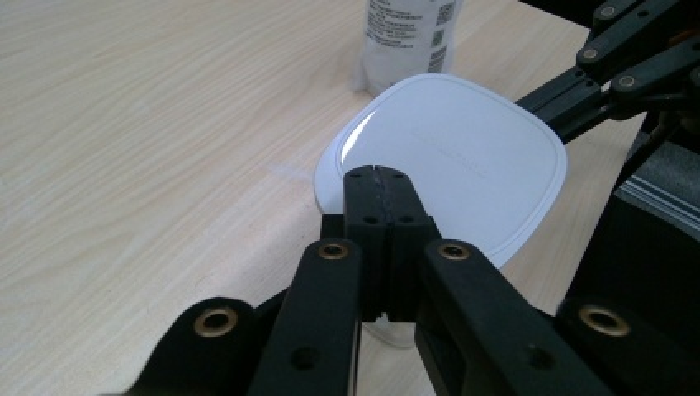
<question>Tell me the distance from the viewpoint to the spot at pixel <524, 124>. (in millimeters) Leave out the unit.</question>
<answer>132</answer>
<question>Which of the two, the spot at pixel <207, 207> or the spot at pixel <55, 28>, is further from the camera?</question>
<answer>spot at pixel <55, 28></answer>
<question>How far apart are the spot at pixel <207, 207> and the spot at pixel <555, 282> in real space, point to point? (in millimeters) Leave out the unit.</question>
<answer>240</answer>
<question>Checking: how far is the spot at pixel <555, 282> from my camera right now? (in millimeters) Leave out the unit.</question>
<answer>235</answer>
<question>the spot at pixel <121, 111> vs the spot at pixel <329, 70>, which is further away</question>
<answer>spot at pixel <329, 70></answer>
